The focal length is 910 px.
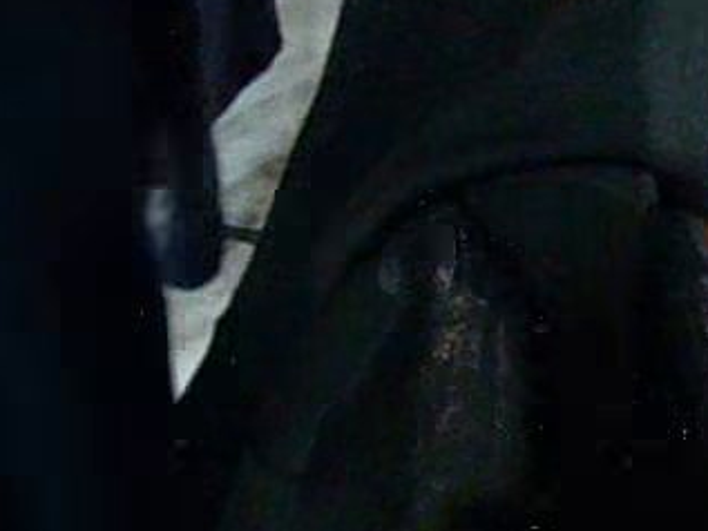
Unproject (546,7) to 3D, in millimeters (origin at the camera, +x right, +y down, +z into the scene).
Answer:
(19, -26, 89)

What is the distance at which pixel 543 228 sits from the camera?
0.07 meters

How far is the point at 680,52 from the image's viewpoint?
0.09 m

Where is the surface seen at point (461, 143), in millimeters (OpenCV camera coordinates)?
(10, -11, 83)

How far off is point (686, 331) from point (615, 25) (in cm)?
3.6

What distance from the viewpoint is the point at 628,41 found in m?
0.08

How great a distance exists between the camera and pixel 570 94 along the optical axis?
8.2cm

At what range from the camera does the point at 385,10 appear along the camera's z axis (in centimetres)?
10.3

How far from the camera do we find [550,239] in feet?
0.24

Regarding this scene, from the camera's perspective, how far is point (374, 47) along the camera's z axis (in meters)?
0.10

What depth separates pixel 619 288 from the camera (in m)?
0.07

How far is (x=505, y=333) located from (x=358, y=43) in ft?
0.18

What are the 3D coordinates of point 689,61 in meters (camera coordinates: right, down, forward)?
(0.033, -0.020, 0.085)

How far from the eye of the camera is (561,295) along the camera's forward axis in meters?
0.07
